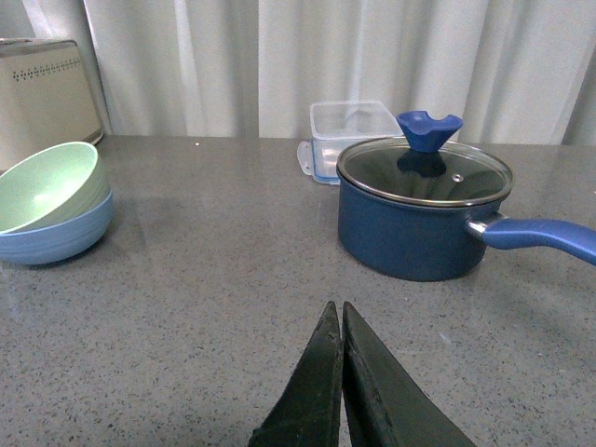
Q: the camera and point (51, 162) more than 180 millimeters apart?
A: Yes.
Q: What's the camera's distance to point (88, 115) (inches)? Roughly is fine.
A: About 27 inches.
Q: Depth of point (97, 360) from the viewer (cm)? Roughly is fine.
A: About 28 centimeters.
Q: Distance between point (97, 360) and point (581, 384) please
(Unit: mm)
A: About 354 millimeters.
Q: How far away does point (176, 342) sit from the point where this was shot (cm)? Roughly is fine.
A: About 29 centimeters.
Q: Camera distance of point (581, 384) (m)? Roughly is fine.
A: About 0.26 meters.
